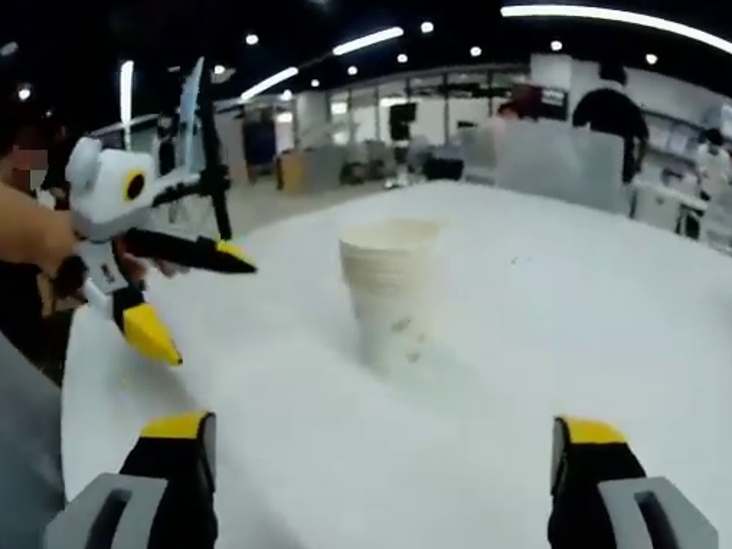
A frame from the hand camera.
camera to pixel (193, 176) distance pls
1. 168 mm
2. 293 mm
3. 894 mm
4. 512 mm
4
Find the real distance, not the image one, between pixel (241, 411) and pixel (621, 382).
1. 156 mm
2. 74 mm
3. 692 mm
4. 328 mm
4
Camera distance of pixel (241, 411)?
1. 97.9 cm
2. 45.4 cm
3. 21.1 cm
3
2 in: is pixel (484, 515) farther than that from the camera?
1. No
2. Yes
2
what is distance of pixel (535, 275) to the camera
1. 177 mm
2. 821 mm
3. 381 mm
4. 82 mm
3
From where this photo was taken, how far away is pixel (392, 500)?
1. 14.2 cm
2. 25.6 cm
1
